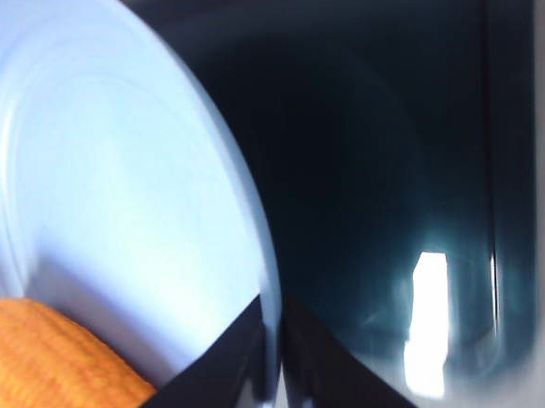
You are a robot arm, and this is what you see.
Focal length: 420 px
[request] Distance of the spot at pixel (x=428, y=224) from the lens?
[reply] Its depth is about 15.3cm.
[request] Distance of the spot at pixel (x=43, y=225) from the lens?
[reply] Its depth is about 20.2cm.
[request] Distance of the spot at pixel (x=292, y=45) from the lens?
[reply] Its depth is about 16.7cm.
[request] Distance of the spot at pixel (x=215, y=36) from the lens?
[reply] Its depth is about 18.5cm.
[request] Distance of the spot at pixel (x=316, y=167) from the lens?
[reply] Its depth is about 17.3cm.
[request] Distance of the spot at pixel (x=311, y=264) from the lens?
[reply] Its depth is about 18.4cm.
